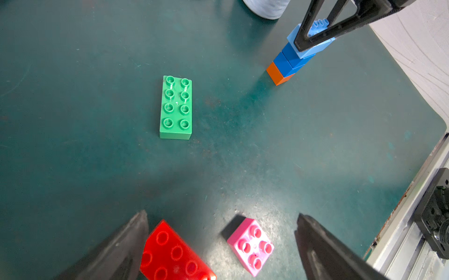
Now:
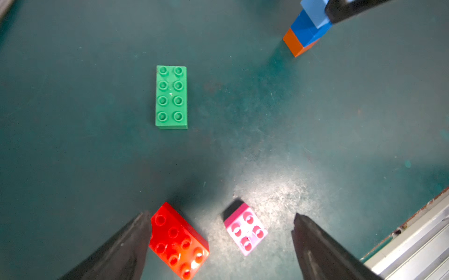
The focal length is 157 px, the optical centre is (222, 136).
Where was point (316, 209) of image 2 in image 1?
hidden
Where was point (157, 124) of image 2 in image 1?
[161, 130]
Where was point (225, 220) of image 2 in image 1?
[228, 238]
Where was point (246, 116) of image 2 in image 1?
[244, 131]
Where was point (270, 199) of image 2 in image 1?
[270, 213]
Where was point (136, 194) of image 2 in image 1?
[127, 211]
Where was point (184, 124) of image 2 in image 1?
[189, 132]
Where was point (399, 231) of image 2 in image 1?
[375, 242]
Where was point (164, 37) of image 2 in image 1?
[168, 54]
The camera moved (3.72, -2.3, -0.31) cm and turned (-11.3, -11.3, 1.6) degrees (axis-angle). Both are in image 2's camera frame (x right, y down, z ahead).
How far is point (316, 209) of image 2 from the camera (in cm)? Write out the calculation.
In image 1: hidden, so can't triangulate
Estimated depth ≈ 18.7 cm
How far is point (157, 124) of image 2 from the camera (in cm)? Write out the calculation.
In image 1: (161, 130)
Lens distortion: small
With the camera's turn undone = (161, 130) rotated by (11.3, 11.3, -1.6) degrees = (193, 101)
Shift in x = 193 - 157 = 36 px
Pixels from centre = 193 - 222 = -29 px
Depth = (focal length * move right - pixels from centre * move ahead) / shift = (157 * 3.72 - (-29) * (-0.31)) / 36 = (584.04 - 8.99) / 36 = 575.05 / 36 = 16.0 cm
